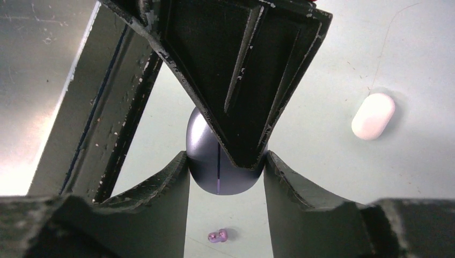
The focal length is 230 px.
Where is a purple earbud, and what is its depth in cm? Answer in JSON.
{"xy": [217, 236], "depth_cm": 34.3}
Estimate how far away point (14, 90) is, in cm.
40.2
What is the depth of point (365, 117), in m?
0.309
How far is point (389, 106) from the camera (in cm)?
30.2
